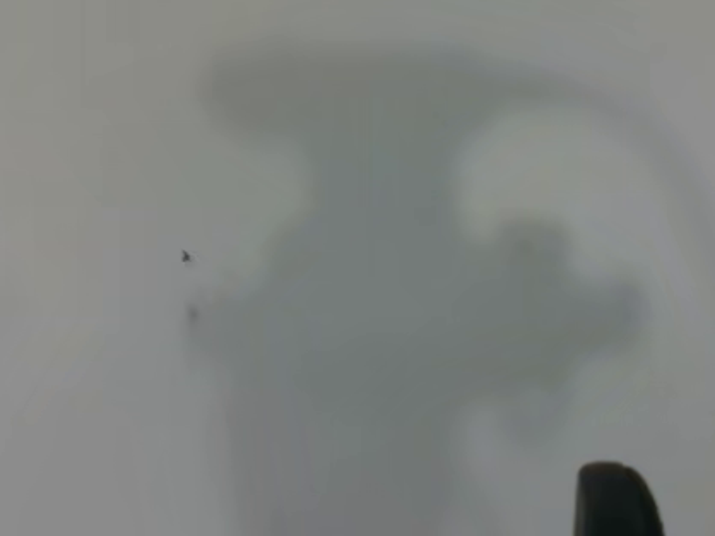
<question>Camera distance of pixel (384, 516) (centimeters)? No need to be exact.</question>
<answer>39</answer>
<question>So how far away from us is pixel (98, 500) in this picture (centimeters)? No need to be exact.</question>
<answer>40</answer>
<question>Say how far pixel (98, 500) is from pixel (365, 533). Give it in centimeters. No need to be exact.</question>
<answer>10</answer>
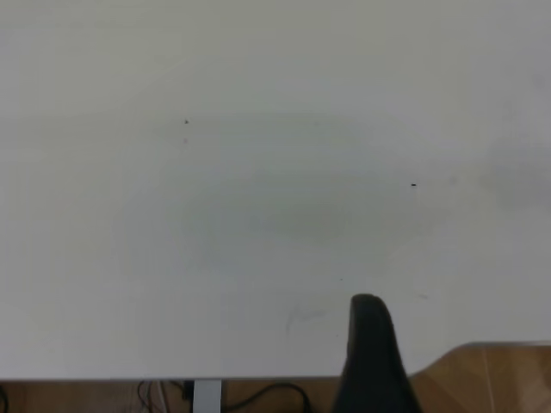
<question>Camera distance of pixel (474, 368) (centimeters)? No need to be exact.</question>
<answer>123</answer>
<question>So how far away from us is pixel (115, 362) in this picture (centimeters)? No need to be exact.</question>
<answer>41</answer>
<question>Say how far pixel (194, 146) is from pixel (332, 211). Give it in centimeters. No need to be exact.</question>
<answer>14</answer>
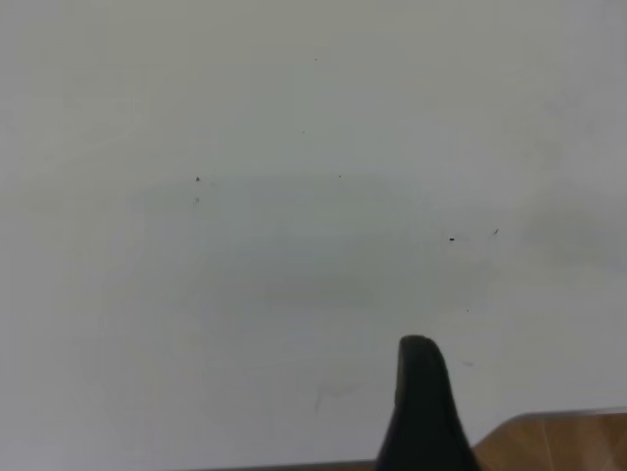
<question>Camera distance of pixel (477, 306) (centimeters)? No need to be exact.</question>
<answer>45</answer>
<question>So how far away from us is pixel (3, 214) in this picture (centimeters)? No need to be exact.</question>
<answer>49</answer>
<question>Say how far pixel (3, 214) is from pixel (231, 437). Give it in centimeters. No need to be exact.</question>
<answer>26</answer>
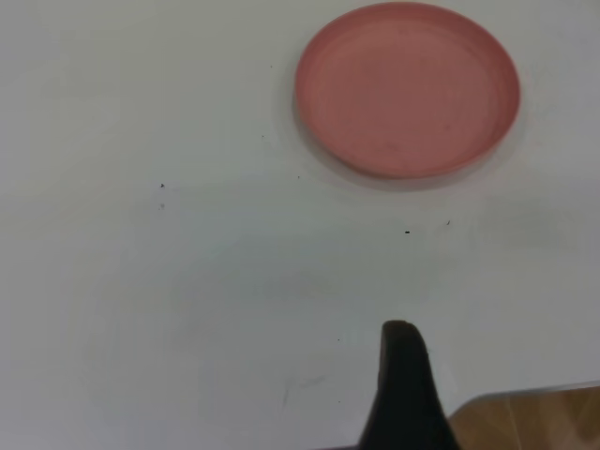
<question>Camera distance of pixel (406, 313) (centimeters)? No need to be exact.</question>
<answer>44</answer>
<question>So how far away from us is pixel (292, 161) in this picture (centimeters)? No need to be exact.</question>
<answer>51</answer>
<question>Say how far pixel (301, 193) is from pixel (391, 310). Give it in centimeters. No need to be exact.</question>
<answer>13</answer>
